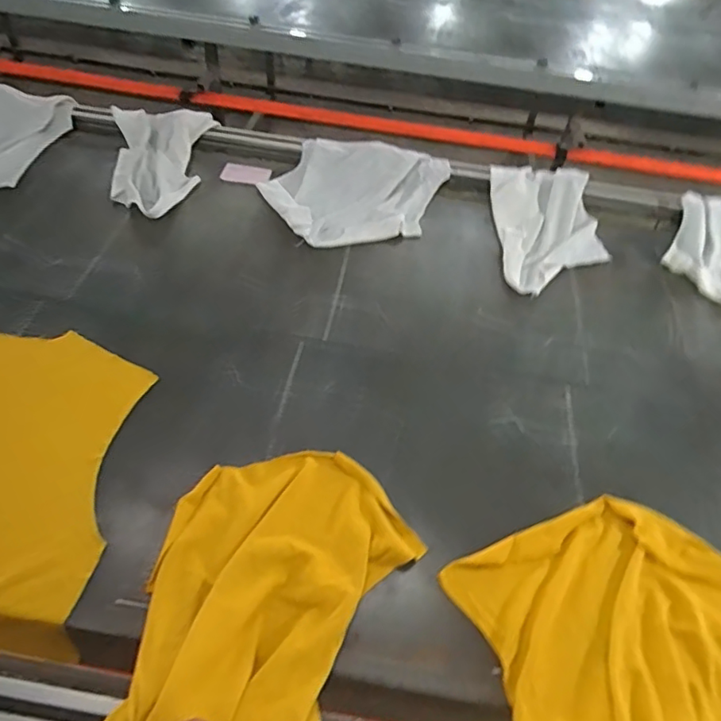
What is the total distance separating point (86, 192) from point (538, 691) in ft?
4.29

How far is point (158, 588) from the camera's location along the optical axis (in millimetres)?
738

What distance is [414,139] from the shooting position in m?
2.33

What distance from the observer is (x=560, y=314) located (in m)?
1.12

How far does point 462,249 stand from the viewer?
1222 mm

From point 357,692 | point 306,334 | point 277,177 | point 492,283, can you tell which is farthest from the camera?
point 277,177

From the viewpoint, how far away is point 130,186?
3.937 feet

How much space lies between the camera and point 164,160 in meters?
1.28

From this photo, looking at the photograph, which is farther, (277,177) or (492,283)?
(277,177)

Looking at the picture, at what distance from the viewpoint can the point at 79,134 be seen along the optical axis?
4.489 feet

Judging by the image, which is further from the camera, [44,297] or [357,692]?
[44,297]

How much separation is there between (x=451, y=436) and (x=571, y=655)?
347 mm

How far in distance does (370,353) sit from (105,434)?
46.6 centimetres

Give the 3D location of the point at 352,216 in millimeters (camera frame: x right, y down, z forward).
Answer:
(-17, -320, 1231)

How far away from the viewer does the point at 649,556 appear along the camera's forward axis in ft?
2.63

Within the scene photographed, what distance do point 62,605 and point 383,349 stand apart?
24.62 inches

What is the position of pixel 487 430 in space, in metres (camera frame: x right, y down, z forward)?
(0.214, 0.118, 0.932)

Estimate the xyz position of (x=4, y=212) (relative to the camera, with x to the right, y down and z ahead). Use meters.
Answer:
(-0.764, -0.318, 1.189)

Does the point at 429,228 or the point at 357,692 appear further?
the point at 429,228

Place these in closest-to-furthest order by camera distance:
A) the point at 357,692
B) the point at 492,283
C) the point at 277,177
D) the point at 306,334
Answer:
the point at 357,692 → the point at 306,334 → the point at 492,283 → the point at 277,177

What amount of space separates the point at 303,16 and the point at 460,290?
1.57 metres

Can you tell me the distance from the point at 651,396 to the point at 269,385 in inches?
27.03

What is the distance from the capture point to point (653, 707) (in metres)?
0.67
